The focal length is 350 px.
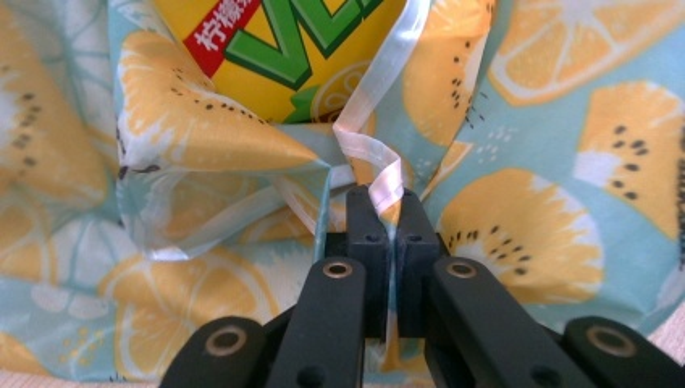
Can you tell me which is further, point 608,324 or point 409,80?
point 409,80

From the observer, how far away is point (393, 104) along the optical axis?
0.367 feet

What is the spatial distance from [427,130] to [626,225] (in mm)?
56

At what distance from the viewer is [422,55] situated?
12.0 centimetres

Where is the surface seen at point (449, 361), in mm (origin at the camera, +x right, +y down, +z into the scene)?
(21, 33, 68)

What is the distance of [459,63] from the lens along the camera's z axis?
0.352 ft

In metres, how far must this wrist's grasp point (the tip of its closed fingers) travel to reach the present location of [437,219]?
0.022

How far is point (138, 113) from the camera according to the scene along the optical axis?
11.2cm

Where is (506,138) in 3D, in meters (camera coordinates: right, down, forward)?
(0.043, -0.015, 0.093)

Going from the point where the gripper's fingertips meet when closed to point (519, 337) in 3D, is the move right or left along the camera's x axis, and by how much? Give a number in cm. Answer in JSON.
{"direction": "right", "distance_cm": 1.7}

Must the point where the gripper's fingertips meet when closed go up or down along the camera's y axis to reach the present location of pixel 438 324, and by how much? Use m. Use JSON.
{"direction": "down", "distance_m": 0.019}

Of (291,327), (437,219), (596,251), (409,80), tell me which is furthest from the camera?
(409,80)

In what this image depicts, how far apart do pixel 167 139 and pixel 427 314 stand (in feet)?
0.305

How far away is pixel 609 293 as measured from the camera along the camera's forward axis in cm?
7.7

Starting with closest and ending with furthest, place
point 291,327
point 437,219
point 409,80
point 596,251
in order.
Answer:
point 291,327
point 596,251
point 437,219
point 409,80

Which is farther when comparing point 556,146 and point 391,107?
point 391,107

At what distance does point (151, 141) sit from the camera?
0.364 ft

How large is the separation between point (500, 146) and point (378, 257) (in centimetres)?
4.6

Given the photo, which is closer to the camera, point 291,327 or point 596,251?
point 291,327

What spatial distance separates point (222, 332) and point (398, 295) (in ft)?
0.129

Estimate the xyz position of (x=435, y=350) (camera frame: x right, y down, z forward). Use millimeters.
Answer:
(19, 32, 73)

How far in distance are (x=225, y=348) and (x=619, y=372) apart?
59mm

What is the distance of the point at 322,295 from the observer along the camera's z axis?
0.064m

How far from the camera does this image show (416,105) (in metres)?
0.116

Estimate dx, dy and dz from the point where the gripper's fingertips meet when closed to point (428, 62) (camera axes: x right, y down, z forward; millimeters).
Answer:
(20, -53, 6)

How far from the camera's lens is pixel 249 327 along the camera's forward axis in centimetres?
5.9
